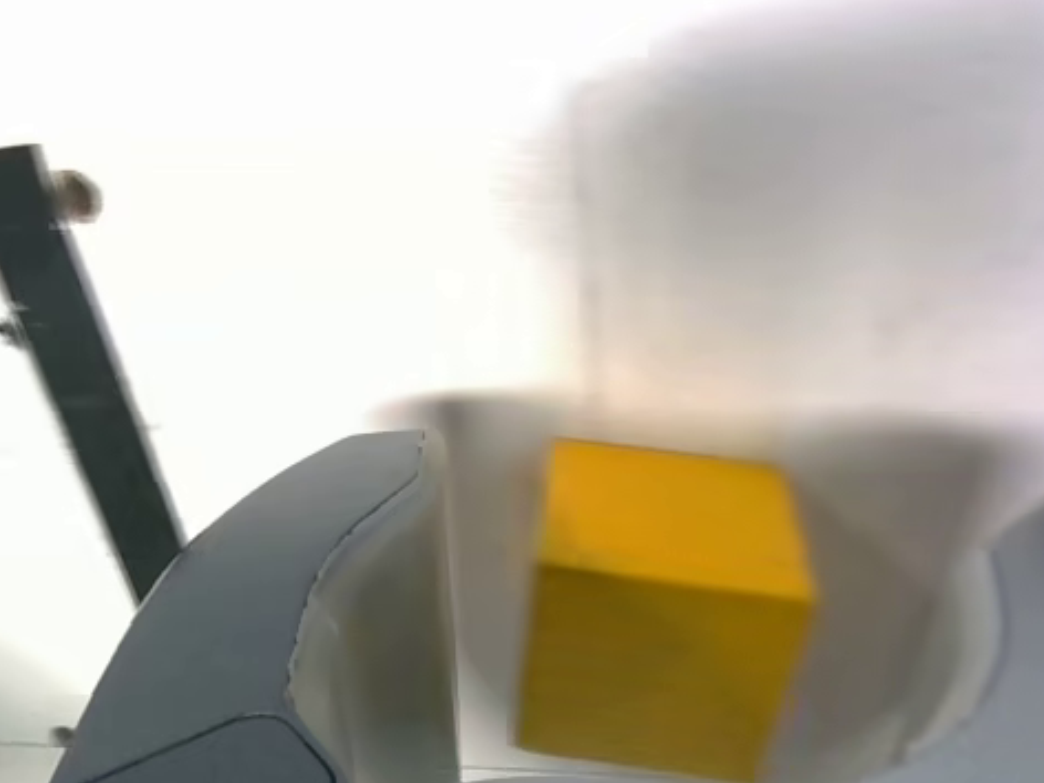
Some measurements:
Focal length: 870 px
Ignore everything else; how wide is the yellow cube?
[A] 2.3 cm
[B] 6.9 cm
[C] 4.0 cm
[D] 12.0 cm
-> C
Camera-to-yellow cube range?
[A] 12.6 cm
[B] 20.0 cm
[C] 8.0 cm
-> A
